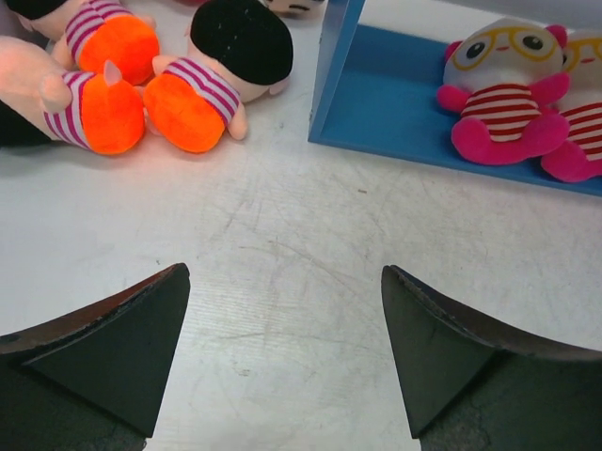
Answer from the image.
1. If this photo were mirrored left-to-right, would the doll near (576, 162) then appear to the right of the peach-headed toy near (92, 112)?
no
2. Of the two upright gridlines in a rule-of-thirds overlay, which one, right or left, is more distant from the doll?
left
3. Are both of these false from the camera's view: 'the peach-headed toy is left of the gripper' and 'the gripper is right of the peach-headed toy'?
no
